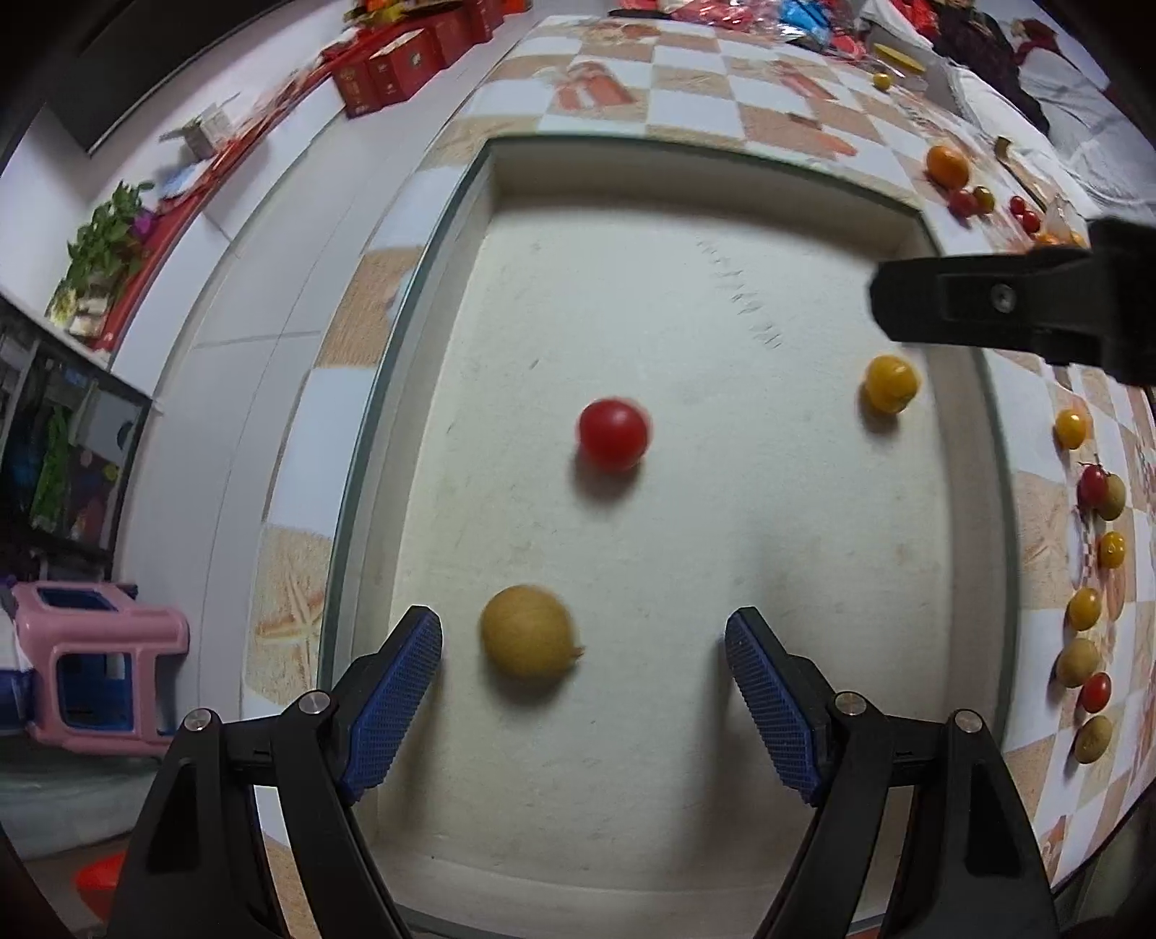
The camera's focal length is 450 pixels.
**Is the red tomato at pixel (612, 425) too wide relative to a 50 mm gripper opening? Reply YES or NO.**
NO

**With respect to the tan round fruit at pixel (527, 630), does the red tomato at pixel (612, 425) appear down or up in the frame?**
up

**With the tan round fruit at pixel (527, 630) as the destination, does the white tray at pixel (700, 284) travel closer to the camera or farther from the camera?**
closer

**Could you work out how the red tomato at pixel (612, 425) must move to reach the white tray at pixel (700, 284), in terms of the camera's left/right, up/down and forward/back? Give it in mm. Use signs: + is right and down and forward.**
(38, -63, 34)

